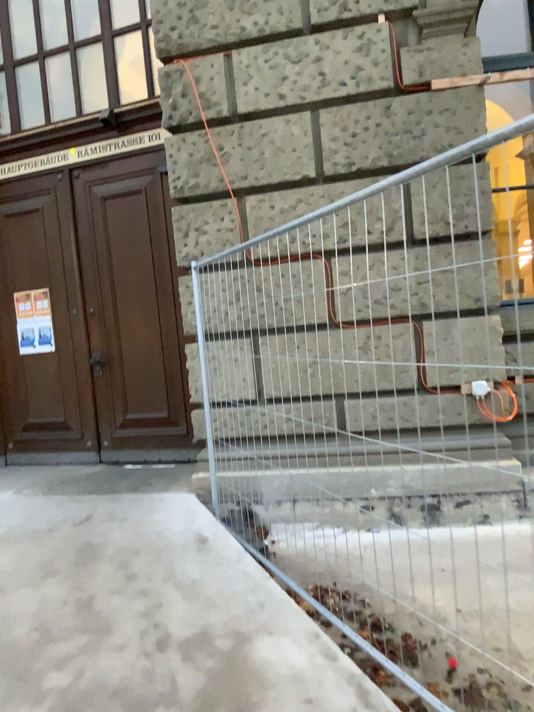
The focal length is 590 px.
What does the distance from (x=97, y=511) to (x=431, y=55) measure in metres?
3.89

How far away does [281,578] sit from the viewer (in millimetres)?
3041

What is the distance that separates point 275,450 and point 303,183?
1.95 metres

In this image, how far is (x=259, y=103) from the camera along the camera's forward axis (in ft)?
13.7

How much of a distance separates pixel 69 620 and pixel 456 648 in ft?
5.65

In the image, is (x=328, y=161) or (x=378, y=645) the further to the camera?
(x=328, y=161)

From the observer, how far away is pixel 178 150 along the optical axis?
432 centimetres

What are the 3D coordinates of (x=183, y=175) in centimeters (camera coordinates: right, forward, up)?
(-60, 430, 126)

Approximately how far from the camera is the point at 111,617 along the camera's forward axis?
8.92 feet

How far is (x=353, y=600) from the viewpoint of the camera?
2932 mm

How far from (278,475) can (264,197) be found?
1.99m

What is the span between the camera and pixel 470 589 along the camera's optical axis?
2980mm

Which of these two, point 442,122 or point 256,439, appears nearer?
point 256,439

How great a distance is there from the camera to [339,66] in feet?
13.3

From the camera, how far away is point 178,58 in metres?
4.25

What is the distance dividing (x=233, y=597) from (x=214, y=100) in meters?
3.30

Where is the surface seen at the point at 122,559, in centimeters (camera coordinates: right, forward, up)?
(-81, 336, -120)

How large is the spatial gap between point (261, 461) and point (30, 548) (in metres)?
1.58

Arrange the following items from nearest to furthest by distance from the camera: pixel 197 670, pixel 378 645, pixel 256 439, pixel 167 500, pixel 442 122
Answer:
pixel 197 670 < pixel 378 645 < pixel 256 439 < pixel 442 122 < pixel 167 500

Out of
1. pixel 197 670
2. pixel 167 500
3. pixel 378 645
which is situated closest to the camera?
pixel 197 670

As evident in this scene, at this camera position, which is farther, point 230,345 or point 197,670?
point 230,345

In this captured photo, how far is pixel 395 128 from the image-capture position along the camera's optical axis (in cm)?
400

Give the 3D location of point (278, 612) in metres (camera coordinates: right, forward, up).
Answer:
(0.06, 2.66, -1.19)
